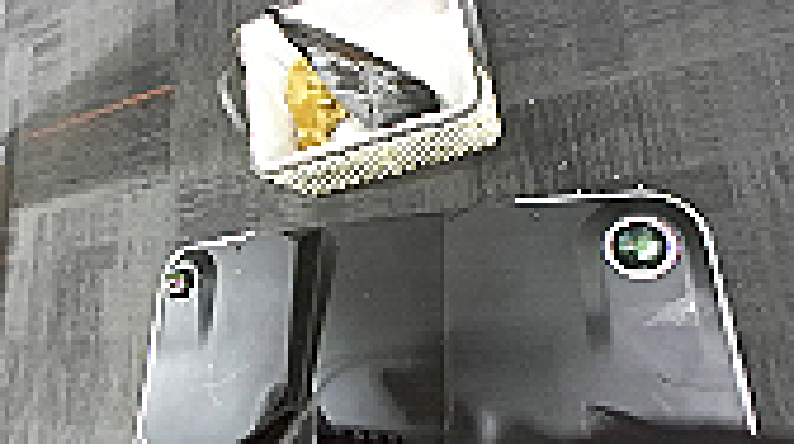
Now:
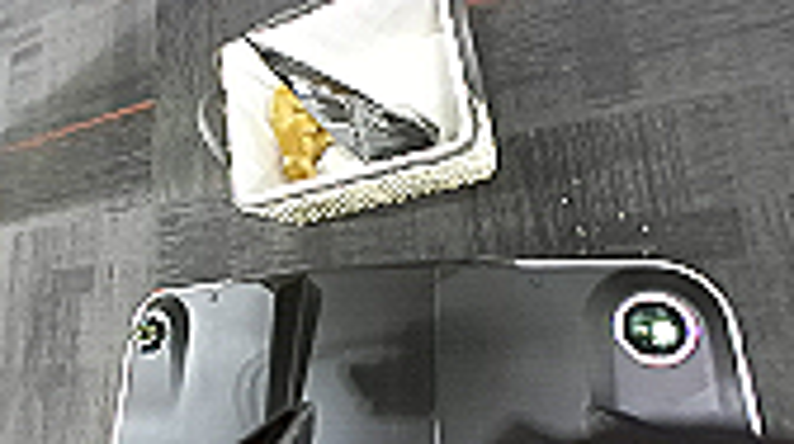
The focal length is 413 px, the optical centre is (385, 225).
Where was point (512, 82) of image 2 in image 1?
[514, 57]
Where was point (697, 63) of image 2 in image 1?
[687, 34]
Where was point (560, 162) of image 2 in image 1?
[559, 130]
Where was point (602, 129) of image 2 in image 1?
[599, 98]
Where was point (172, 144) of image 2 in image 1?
[191, 125]
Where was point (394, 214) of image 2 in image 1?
[403, 184]
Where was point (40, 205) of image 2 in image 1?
[62, 187]
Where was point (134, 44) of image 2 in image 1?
[153, 32]
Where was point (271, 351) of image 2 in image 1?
[294, 292]
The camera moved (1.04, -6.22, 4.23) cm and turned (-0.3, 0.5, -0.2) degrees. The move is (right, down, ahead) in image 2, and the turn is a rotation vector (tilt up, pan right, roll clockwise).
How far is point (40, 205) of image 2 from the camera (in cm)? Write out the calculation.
In image 1: (62, 187)
Lens distortion: small
Without the rotation = (62, 187) rotated by (0.3, -0.5, 0.2) degrees = (56, 183)
Parallax in y = 183 - 205 = -22 px
Pixels from centre = 183 - 225 = -42 px
Depth = (focal length * move down - pixels from centre * move ahead) / parallax = (413 * (-6.22) - (-42) * 4.23) / (-22) = (-2568.86 - (-177.66)) / (-22) = -2391.2 / (-22) = 108.7 cm
